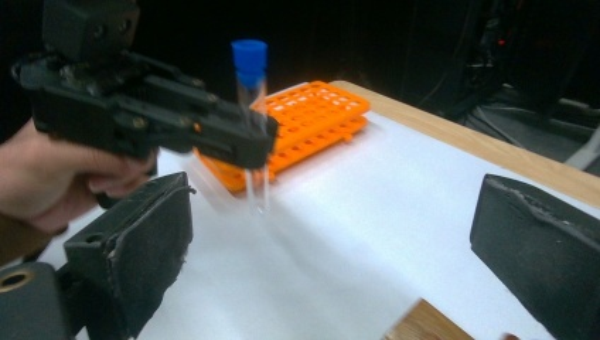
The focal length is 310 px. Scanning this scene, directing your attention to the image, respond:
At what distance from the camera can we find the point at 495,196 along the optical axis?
0.080m

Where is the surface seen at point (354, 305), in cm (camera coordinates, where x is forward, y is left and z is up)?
(25.8, -4.6, -11.4)

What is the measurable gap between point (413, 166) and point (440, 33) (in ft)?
3.924

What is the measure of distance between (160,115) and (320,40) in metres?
1.519

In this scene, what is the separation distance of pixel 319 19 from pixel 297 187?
1.334 m

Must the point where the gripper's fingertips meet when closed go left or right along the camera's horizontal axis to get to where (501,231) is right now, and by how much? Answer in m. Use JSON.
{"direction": "right", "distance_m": 0.043}

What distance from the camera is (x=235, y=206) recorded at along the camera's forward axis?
14.26 inches

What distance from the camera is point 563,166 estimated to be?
0.411 metres

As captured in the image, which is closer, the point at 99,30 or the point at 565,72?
the point at 99,30

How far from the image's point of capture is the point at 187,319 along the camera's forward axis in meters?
0.256

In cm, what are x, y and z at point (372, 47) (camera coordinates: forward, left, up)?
(152.1, -36.4, 60.5)

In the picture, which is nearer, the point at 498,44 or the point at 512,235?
the point at 512,235

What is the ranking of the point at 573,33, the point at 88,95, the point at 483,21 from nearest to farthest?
the point at 88,95 < the point at 573,33 < the point at 483,21

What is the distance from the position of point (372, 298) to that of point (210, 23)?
3.538 feet

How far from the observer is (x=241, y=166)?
17.7 centimetres

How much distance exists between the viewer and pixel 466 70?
1.504 metres

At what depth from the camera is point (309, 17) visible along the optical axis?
56.56 inches

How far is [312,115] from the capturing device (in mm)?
430

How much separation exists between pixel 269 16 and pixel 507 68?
143.4cm

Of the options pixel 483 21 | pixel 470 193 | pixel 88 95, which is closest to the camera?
pixel 88 95

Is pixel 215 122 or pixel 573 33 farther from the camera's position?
pixel 573 33

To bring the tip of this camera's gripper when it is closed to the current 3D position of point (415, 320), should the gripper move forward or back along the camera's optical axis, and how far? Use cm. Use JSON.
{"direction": "forward", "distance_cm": 4.9}

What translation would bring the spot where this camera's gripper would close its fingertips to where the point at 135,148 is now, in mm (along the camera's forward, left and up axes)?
(53, 97, 18)

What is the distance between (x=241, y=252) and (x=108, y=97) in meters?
0.193

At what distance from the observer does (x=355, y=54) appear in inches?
62.81

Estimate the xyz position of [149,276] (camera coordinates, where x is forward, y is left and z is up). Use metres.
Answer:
(0.070, 0.034, -0.025)

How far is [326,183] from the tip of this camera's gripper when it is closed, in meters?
0.274
